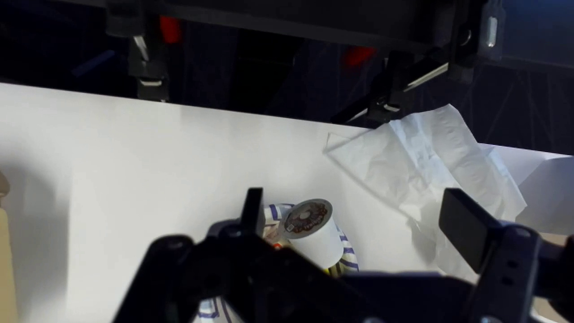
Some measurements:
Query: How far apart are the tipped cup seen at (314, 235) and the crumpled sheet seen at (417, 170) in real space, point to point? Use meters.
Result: 0.149 m
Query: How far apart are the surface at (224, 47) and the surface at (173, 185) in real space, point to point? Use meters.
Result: 0.844 m
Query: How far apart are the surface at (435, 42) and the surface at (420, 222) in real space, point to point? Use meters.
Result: 0.221 m
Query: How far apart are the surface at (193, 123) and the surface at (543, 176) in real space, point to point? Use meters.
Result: 0.420 m
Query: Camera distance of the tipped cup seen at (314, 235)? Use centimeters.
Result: 28.0 cm
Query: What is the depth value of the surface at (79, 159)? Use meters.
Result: 0.298 m
